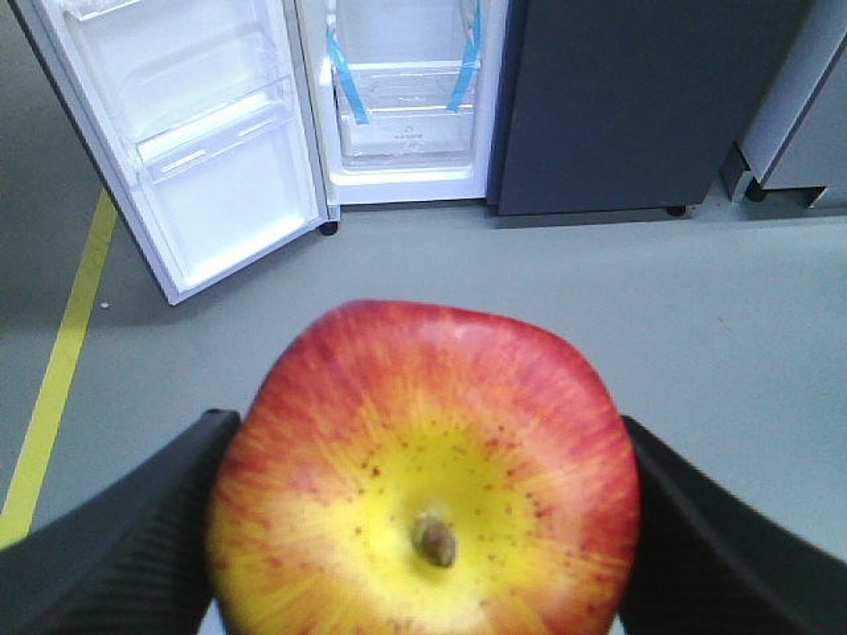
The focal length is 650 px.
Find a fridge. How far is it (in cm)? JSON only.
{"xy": [233, 119], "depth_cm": 108.7}
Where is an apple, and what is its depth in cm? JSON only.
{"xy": [428, 475], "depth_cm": 9.6}
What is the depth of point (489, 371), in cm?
10.1
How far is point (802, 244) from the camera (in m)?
1.493
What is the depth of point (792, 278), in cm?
143.3
